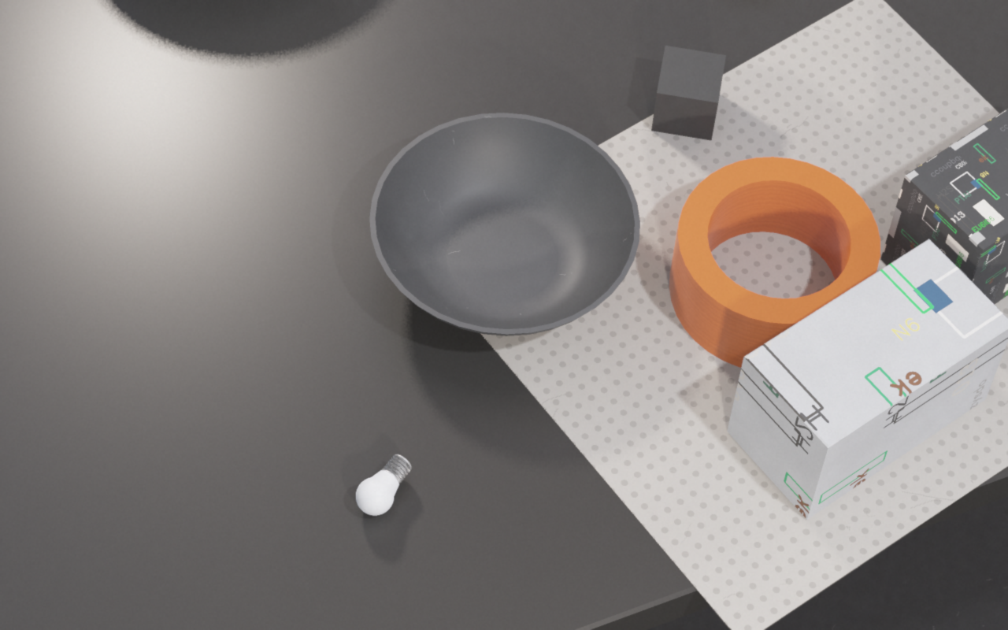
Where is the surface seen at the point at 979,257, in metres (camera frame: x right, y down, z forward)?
(0.245, -0.030, 1.316)

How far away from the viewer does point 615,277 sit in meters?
1.35

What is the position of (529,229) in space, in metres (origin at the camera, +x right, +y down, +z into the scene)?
(0.014, -0.047, 1.396)

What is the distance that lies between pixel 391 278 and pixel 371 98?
6.08 inches

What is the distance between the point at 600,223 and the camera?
4.542 feet

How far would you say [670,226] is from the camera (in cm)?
140.6

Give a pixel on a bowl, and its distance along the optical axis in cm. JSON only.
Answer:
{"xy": [505, 224], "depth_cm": 139.7}

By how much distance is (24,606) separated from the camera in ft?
4.14

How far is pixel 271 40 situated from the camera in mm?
1467

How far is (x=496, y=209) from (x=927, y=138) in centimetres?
25.1

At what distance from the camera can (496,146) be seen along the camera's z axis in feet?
4.60

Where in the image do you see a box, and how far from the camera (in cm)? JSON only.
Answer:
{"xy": [867, 377], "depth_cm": 126.9}

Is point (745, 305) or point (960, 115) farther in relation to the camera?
point (960, 115)

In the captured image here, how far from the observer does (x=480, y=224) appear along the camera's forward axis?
1397 millimetres

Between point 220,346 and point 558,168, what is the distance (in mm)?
210

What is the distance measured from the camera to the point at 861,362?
1.27 m

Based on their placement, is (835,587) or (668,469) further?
(835,587)

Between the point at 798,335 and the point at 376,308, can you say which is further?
the point at 376,308

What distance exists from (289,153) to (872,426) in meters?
0.37
